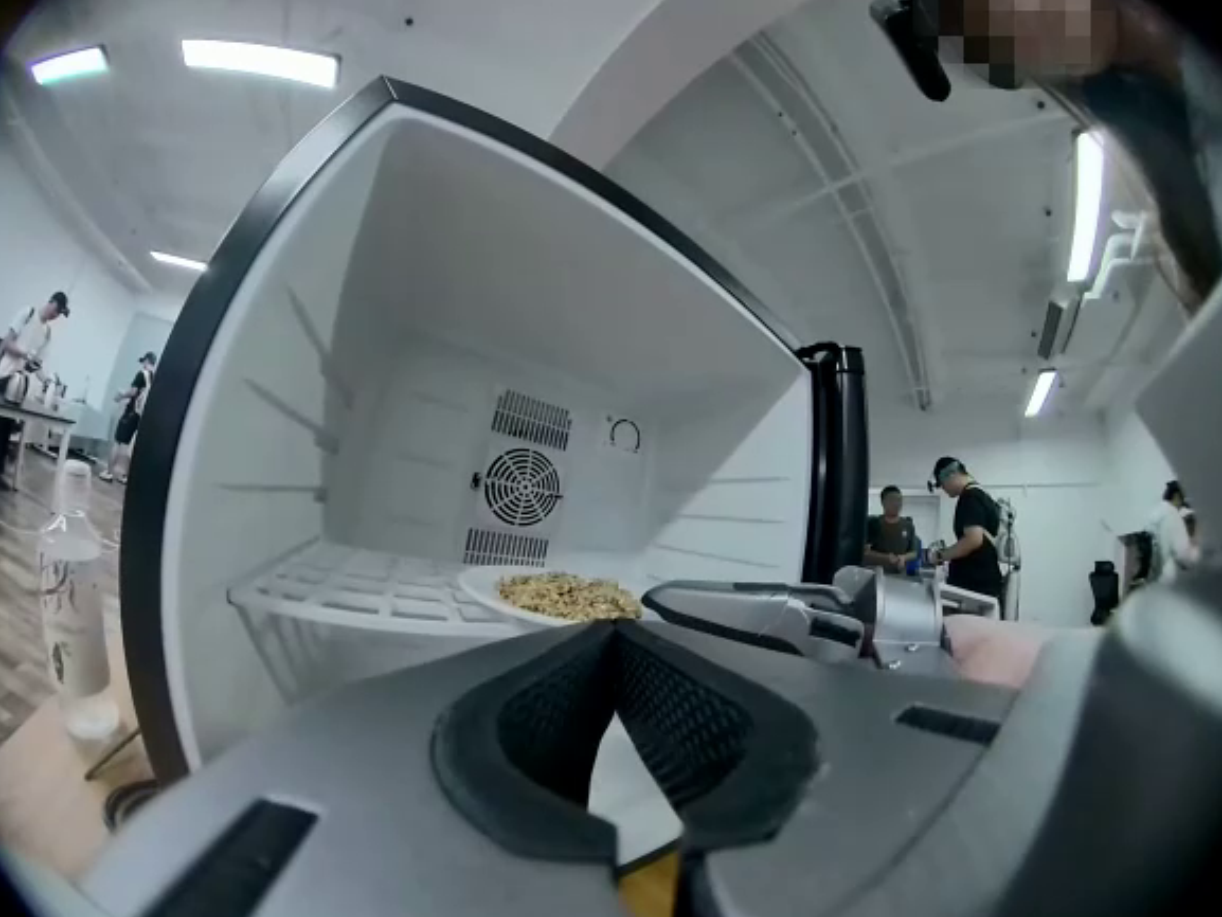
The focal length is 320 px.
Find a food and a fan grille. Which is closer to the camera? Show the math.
Food: pixel (572, 600), depth ~ 17.1 cm
Fan grille: pixel (522, 488), depth ~ 32.0 cm
Depths: 17.1 < 32.0
Closer: food
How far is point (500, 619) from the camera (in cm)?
15.2
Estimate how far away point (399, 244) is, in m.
0.157
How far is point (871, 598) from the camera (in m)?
0.121
